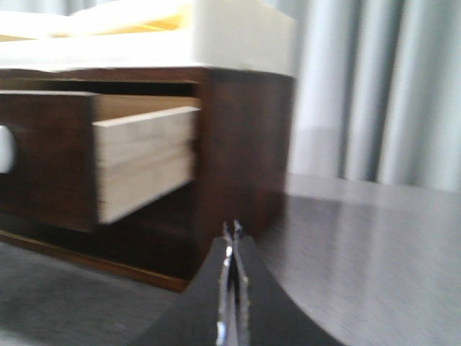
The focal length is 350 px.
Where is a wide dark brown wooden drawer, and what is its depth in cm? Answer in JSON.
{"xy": [96, 156], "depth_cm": 19.4}
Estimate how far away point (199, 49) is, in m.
0.288
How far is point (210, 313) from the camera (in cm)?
7.1
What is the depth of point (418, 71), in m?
0.651
